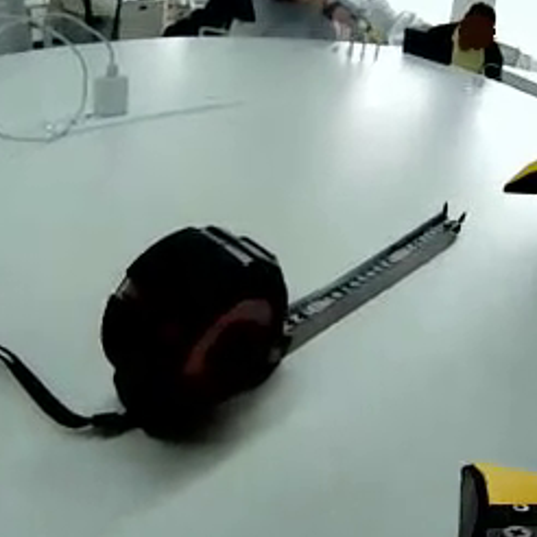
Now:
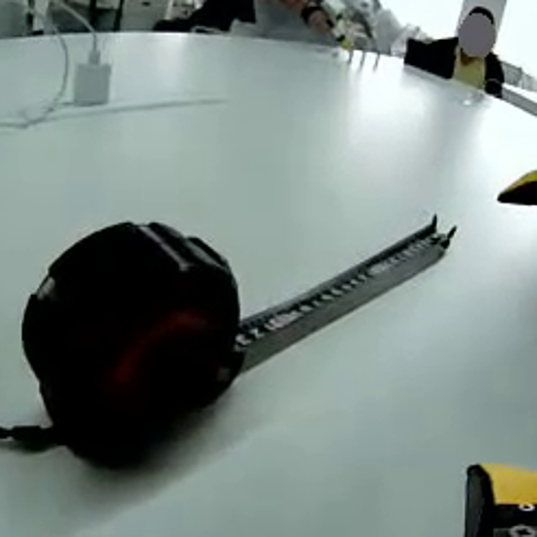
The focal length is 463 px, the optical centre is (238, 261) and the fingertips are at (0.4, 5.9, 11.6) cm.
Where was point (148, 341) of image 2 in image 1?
[216, 329]
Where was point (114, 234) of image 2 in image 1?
[182, 238]
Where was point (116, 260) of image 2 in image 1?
[188, 260]
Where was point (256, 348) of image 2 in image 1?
[297, 332]
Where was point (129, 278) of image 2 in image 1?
[200, 274]
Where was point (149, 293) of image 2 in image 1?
[218, 287]
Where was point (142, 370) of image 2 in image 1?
[211, 355]
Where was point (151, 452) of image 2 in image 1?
[209, 433]
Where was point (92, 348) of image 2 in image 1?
[172, 337]
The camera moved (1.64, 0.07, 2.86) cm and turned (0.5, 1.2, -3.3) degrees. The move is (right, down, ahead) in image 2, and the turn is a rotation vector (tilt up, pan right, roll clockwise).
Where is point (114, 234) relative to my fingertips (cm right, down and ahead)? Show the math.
Same point in image 1: (182, 238)
Lens distortion: small
Corrected for the turn = (182, 238) rotated by (-0.5, -1.2, 3.3) degrees = (173, 239)
Disparity in x = 173 - 114 = 59 px
Pixels from centre = 173 - 238 = -65 px
Depth = (focal length * move right - pixels from centre * move ahead) / disparity = (463 * 1.64 - (-65) * 2.86) / 59 = (759.32 - (-185.9)) / 59 = 945.22 / 59 = 16.0 cm
Right of the camera = (x - centre x) * depth / focal length = (114 - 238) * 16.0 / 463 = -4.3 cm
Down from the camera = (y - centre y) * depth / focal length = (234 - 261) * 16.0 / 463 = -0.9 cm
From the fingertips = (right, down, depth) - fingertips = (-4.3, -0.9, 16.0) - (0.4, 5.9, 11.6) = (-4.7, -6.8, 4.4) cm
Between the fingers? no
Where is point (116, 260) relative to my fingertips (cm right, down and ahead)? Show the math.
Same point in image 1: (188, 260)
Lens distortion: small
Corrected for the turn = (188, 260) rotated by (-0.5, -1.2, 3.3) degrees = (178, 261)
Disparity in x = 178 - 116 = 62 px
Pixels from centre = 178 - 238 = -60 px
Depth = (focal length * move right - pixels from centre * move ahead) / disparity = (463 * 1.64 - (-60) * 2.86) / 62 = (759.32 - (-171.6)) / 62 = 930.92 / 62 = 15.0 cm
Right of the camera = (x - centre x) * depth / focal length = (116 - 238) * 15.0 / 463 = -4.0 cm
Down from the camera = (y - centre y) * depth / focal length = (260 - 261) * 15.0 / 463 = 0.0 cm
From the fingertips = (right, down, depth) - fingertips = (-4.0, 0.0, 15.0) - (0.4, 5.9, 11.6) = (-4.4, -5.9, 3.4) cm
Between the fingers? no
